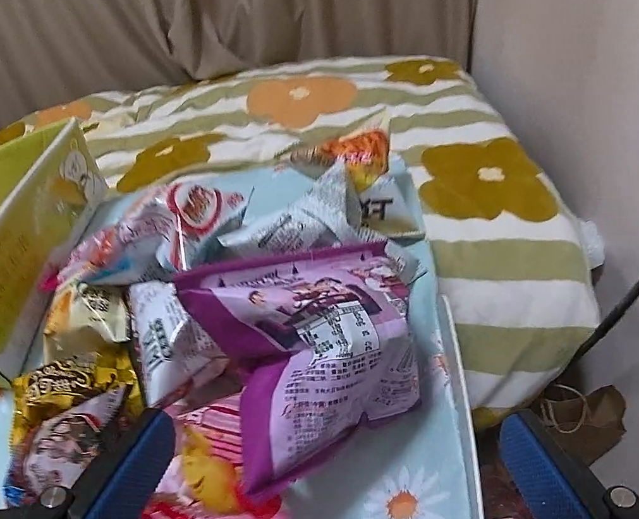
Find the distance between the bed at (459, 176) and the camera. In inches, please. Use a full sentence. The distance from the camera to the bed at (459, 176) is 27 in.
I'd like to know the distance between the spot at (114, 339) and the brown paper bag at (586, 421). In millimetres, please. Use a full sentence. Measured point to point, the spot at (114, 339) and the brown paper bag at (586, 421) are 735 mm apart.
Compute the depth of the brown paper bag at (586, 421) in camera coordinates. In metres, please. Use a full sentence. Along the camera's viewing axis, the brown paper bag at (586, 421) is 0.54 m out.
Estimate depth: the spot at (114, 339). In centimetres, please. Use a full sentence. In this image, the depth of the spot at (114, 339) is roughly 24 cm.
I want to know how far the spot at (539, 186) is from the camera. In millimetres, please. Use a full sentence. The spot at (539, 186) is at a depth of 630 mm.
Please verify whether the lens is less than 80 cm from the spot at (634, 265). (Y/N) Y.
